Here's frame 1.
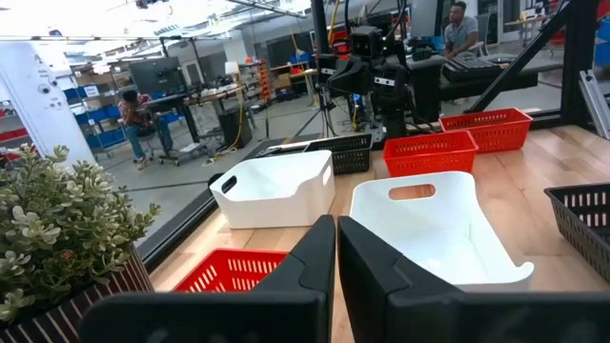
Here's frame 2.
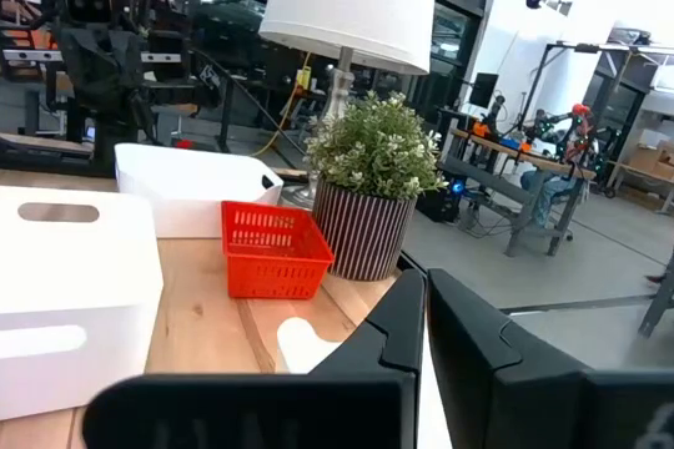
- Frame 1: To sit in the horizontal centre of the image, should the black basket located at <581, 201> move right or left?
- left
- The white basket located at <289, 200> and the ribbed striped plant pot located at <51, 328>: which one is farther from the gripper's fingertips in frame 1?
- the white basket
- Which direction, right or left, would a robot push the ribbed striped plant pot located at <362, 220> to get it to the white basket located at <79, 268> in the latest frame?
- left
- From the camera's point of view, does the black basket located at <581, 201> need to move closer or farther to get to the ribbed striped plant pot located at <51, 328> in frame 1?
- closer
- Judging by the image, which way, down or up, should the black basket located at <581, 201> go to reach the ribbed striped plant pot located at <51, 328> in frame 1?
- down
